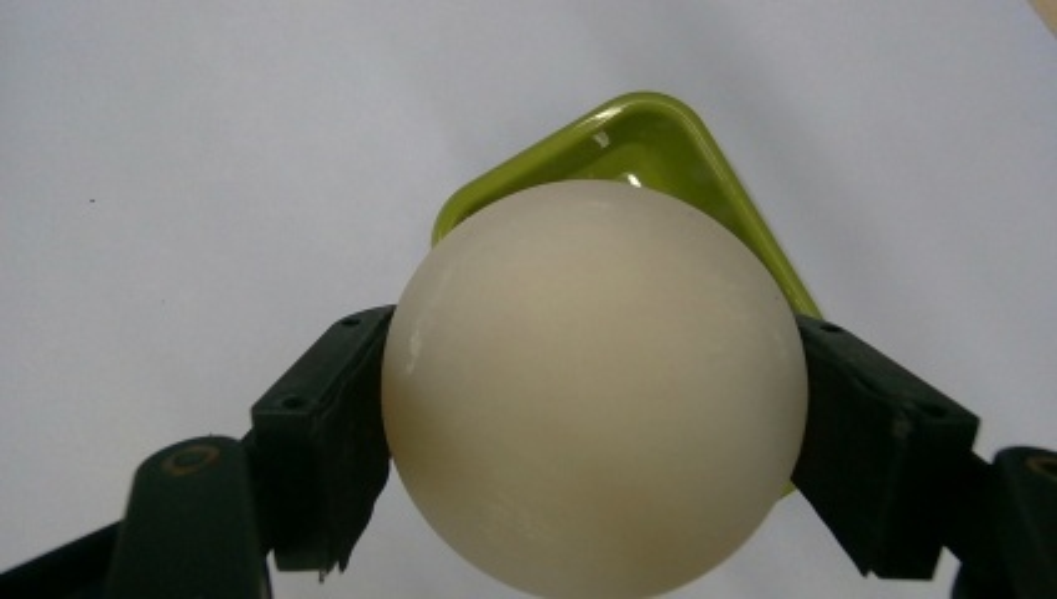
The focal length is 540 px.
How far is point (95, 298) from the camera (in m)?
0.198
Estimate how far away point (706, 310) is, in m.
0.074
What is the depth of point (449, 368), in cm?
7.6
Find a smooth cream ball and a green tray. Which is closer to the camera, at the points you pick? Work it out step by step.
Smooth cream ball: at (597, 375), depth ≈ 7.3 cm
Green tray: at (639, 143), depth ≈ 18.0 cm
Compare the depths: 7.3 < 18.0
Closer to the camera: smooth cream ball
